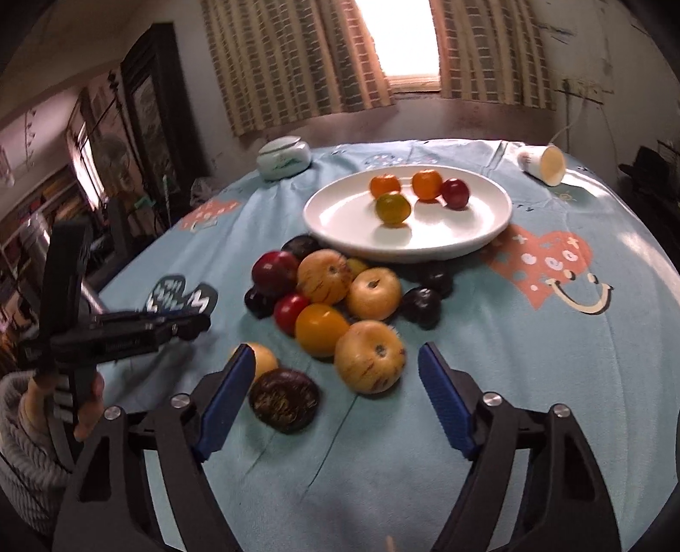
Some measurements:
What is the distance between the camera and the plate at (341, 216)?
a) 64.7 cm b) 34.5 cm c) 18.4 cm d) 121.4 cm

b)

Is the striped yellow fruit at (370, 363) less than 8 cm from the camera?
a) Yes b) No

b)

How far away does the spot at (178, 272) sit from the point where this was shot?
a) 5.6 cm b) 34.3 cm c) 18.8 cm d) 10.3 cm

b)

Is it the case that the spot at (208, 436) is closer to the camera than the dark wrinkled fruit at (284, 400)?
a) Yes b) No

a)

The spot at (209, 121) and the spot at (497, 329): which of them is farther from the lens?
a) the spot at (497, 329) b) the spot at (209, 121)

b)

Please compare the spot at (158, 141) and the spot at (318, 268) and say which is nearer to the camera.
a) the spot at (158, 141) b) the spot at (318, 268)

b)

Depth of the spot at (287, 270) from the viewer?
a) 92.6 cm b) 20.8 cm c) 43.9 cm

b)

